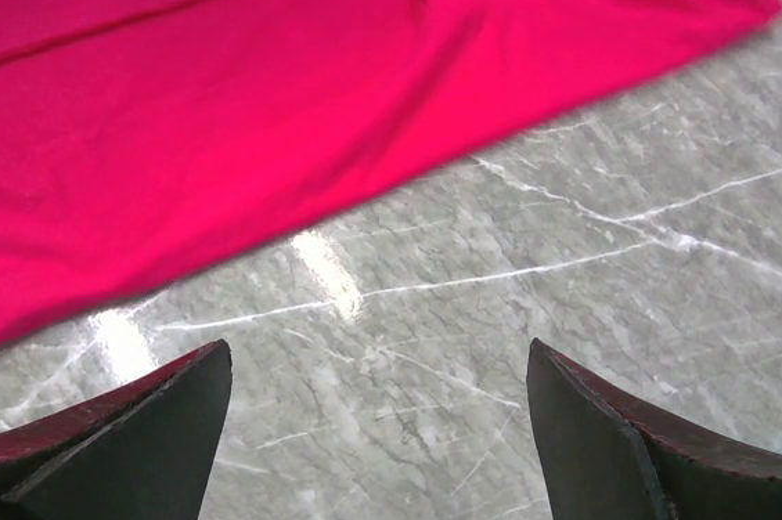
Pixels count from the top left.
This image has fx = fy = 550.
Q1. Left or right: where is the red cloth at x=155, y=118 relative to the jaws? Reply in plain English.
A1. Horizontally, the red cloth at x=155, y=118 is offset from the gripper to the left.

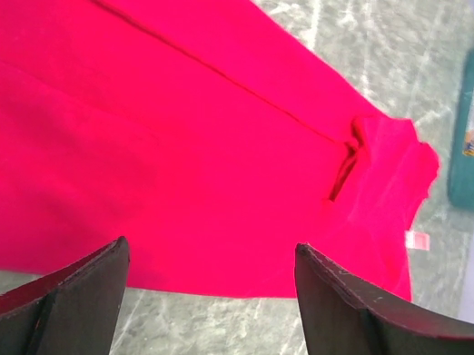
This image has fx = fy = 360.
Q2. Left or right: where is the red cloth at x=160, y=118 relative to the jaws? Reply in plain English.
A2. Horizontally, the red cloth at x=160, y=118 is offset from the gripper to the left.

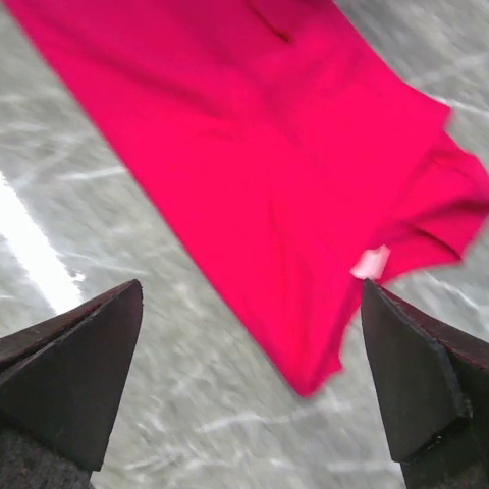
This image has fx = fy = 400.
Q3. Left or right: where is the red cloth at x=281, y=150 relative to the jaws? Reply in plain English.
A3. Horizontally, the red cloth at x=281, y=150 is offset from the gripper to the right.

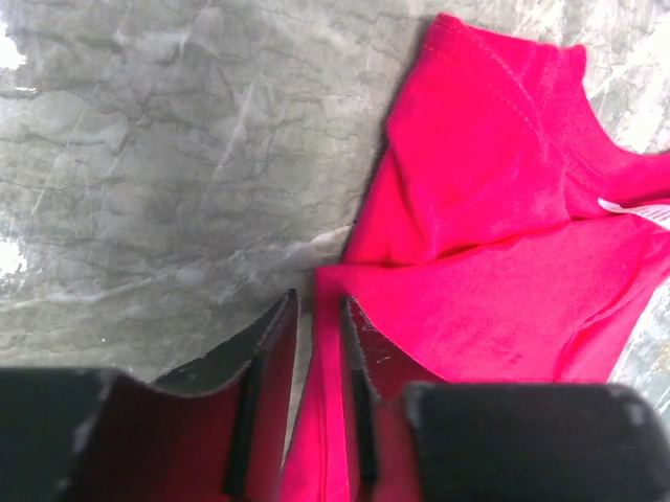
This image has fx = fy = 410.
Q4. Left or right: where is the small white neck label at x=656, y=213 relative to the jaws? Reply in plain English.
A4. Horizontally, the small white neck label at x=656, y=213 is offset from the gripper to the right.

